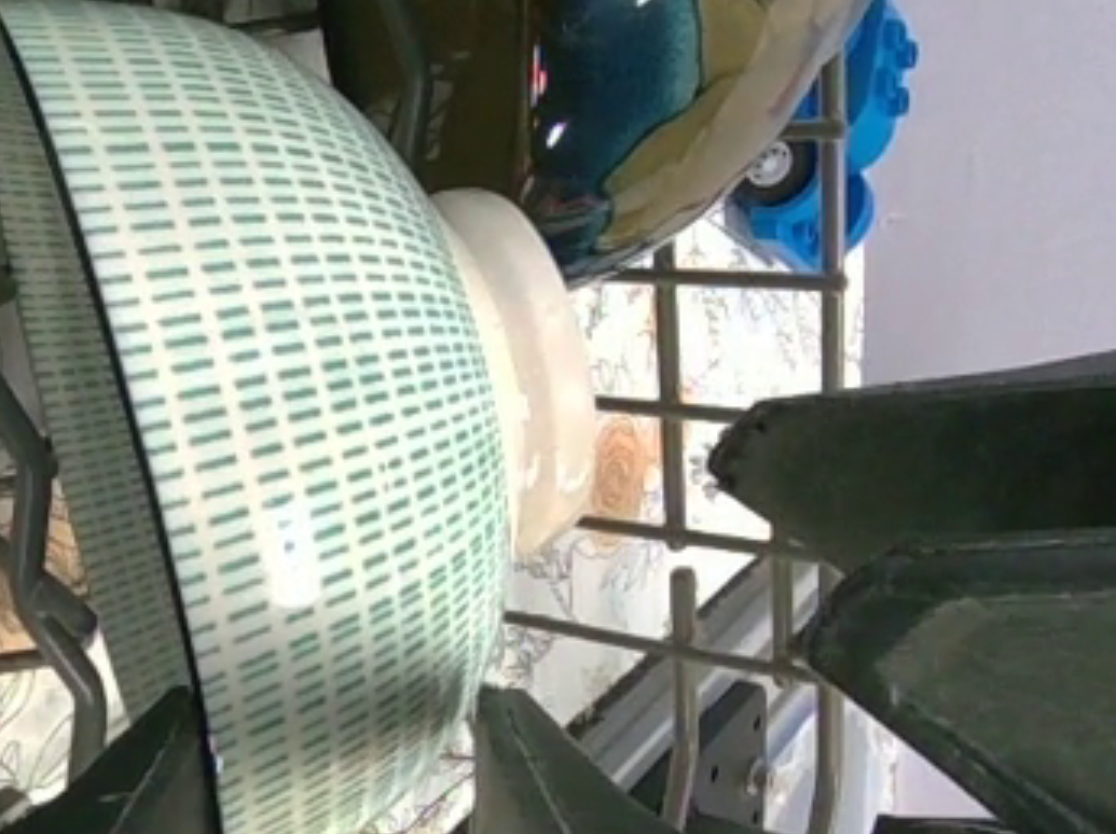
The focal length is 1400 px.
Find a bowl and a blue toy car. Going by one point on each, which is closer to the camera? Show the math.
Bowl: pixel (312, 383), depth: about 13.2 cm
Blue toy car: pixel (781, 202), depth: about 44.2 cm
Comparison: 13.2 < 44.2
Closer: bowl
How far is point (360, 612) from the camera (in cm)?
13.5
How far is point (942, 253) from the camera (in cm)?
63.6
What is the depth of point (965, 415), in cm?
19.0
